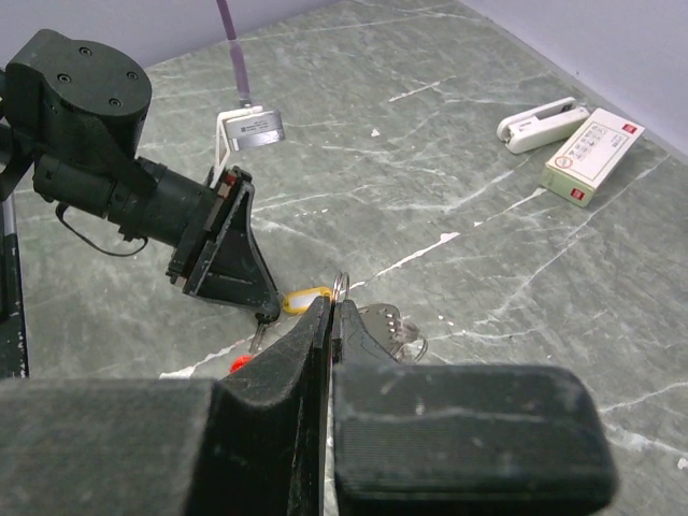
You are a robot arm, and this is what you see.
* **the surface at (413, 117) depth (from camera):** 54.6cm.
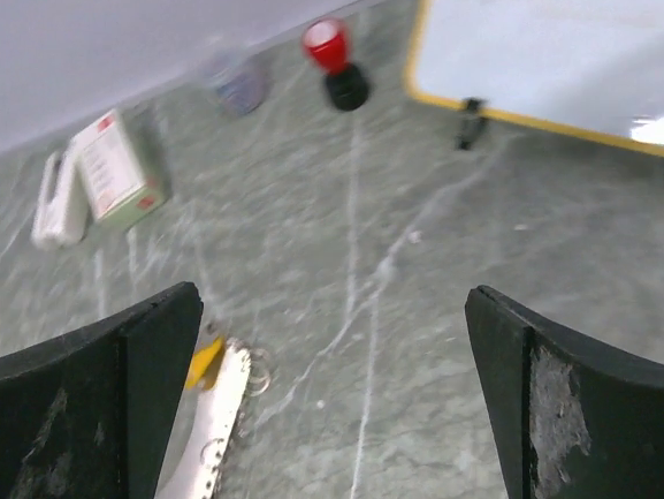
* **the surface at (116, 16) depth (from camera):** 45.0cm.
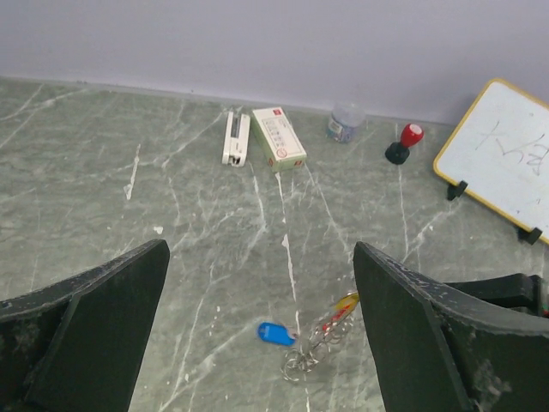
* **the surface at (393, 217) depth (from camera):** 56.3cm.
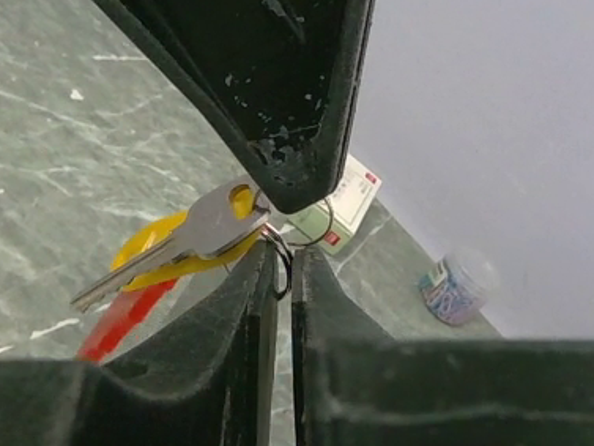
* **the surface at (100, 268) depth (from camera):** 40.1cm.
